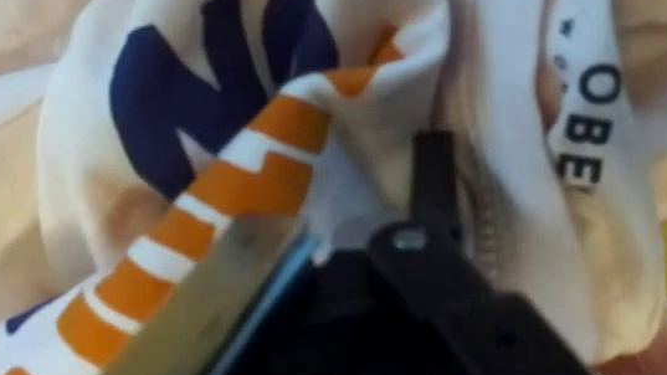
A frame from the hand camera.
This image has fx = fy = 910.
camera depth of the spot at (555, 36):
0.16m
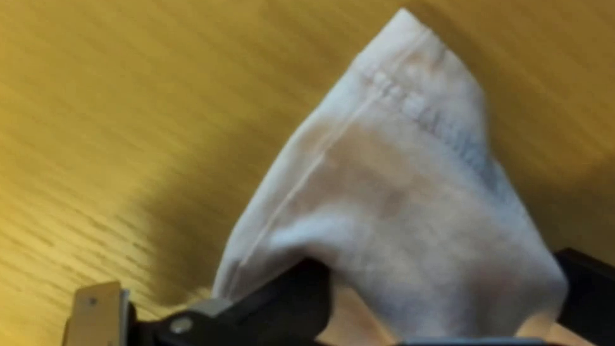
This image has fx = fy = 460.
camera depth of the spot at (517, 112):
0.13m
